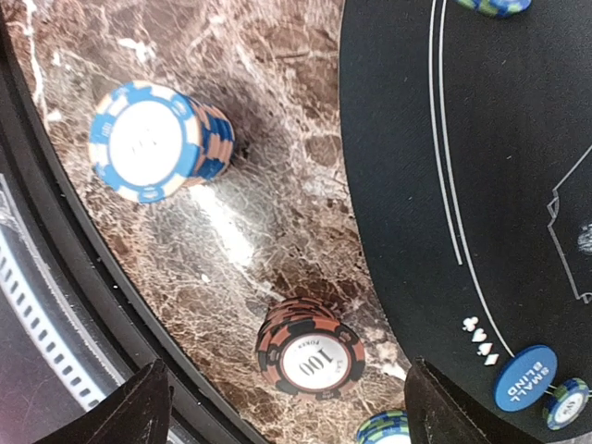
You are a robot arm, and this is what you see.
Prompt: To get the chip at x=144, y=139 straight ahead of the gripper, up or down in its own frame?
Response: Up

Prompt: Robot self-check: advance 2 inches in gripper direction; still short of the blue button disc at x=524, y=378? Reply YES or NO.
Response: NO

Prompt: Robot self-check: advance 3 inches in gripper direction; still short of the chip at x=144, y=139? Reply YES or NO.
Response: NO

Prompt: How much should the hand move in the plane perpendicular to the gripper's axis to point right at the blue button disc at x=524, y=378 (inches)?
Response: Right by 5.7 inches; down by 2.4 inches

